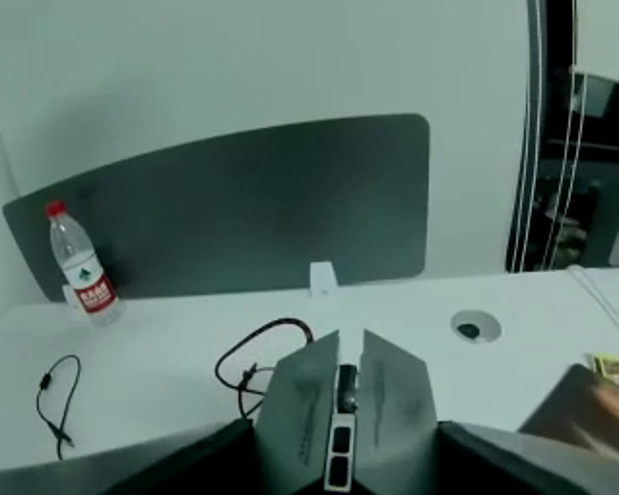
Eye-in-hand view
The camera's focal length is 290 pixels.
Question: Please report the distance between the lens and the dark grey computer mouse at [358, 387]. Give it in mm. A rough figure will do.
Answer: About 100 mm.

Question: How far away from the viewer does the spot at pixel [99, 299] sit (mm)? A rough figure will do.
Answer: About 445 mm.

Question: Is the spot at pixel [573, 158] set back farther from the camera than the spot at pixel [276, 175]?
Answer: Yes.

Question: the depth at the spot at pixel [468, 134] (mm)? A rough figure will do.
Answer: About 494 mm.

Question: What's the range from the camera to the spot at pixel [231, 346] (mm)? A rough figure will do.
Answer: About 379 mm.

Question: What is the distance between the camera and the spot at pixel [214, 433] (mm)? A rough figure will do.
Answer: About 82 mm.

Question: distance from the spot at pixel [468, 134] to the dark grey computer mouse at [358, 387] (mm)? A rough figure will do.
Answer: About 555 mm.

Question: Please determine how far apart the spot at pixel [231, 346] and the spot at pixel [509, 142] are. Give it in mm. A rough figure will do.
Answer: About 614 mm.

